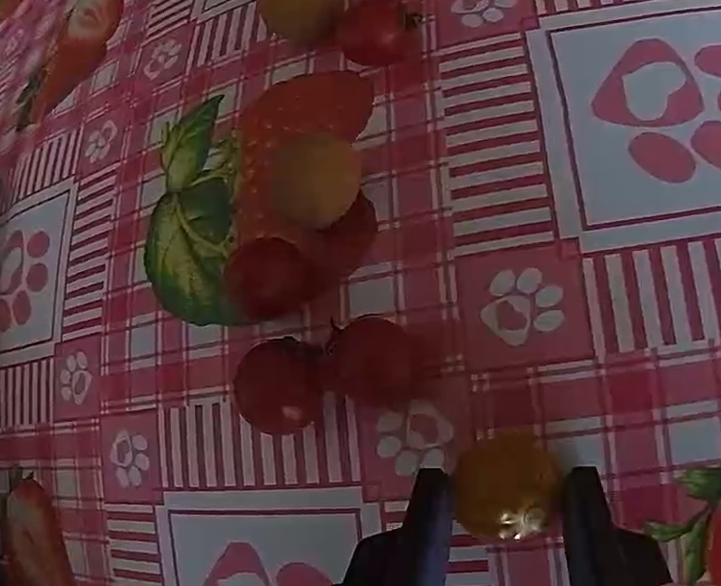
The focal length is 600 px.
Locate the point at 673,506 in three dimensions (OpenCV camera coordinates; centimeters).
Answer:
(6.6, 4.6, 10.8)

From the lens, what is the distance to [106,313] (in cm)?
19.5

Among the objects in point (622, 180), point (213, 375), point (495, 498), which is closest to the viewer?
point (495, 498)

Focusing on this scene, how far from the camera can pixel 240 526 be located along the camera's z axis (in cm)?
15.3

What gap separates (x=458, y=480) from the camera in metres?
0.114

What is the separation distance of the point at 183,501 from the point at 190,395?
3.1 centimetres

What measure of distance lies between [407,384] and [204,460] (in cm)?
6.8

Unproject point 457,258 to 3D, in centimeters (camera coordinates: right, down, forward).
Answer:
(2.3, -0.9, 14.4)

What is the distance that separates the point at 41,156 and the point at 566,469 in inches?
9.93

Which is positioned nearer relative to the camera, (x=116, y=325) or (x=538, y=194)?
(x=538, y=194)

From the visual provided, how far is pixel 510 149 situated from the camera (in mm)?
145

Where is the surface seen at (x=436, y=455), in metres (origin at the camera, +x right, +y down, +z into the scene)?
(0.017, 0.038, 0.134)

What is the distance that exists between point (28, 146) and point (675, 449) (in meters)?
0.292

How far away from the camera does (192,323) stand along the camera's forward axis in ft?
0.575

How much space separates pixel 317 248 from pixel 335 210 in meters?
0.015

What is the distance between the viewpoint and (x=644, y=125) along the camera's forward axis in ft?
0.432

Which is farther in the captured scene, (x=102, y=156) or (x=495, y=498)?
(x=102, y=156)

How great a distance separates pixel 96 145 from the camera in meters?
0.225

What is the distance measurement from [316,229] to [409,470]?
0.069 m

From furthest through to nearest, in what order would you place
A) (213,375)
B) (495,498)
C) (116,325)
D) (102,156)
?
(102,156) → (116,325) → (213,375) → (495,498)

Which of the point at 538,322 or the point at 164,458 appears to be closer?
the point at 538,322

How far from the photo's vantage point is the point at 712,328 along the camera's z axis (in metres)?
0.114

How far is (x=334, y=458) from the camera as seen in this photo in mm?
146
